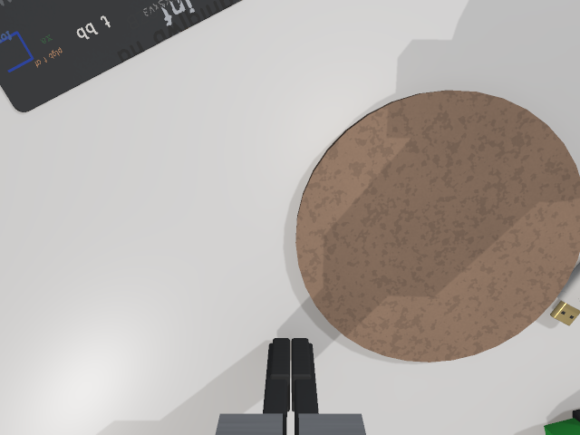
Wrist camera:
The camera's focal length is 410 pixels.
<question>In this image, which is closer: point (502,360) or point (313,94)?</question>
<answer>Point (313,94).</answer>
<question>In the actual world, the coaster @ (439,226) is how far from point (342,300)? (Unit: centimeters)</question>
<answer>About 4.3 cm.</answer>
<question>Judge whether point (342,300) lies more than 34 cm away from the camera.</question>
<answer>No.</answer>
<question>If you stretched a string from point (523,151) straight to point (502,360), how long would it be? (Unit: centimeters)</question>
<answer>About 8.0 cm.</answer>
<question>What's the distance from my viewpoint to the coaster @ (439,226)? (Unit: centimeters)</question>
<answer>About 13.9 cm.</answer>
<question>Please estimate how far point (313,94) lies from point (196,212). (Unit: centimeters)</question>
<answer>About 5.6 cm.</answer>
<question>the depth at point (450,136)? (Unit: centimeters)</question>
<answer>About 13.1 cm.</answer>
